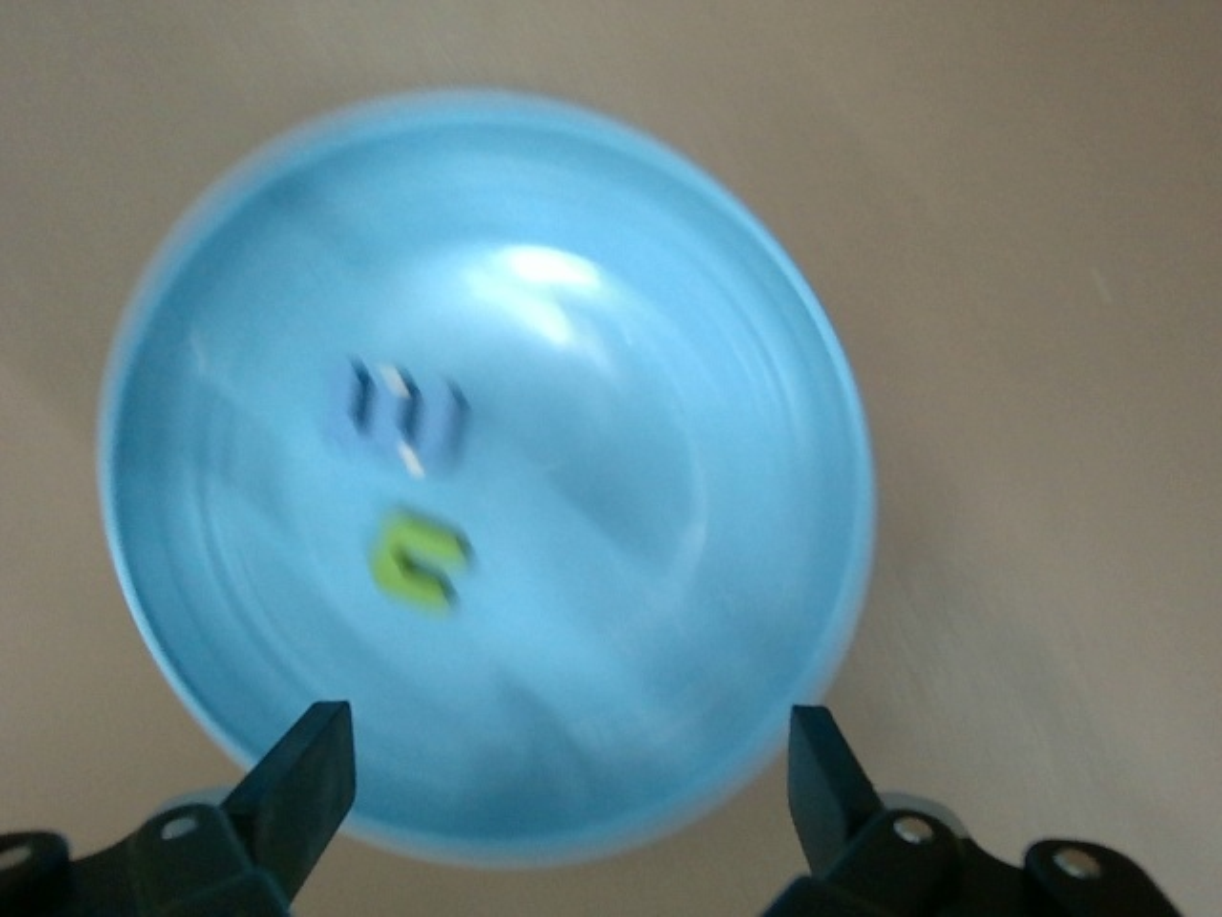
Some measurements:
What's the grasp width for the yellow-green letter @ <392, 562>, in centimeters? 2.3 centimeters
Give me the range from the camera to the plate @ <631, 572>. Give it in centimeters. 21.4 centimeters
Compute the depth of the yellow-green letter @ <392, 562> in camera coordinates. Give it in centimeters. 20.9 centimeters
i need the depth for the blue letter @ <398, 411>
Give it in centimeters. 20.5 centimeters
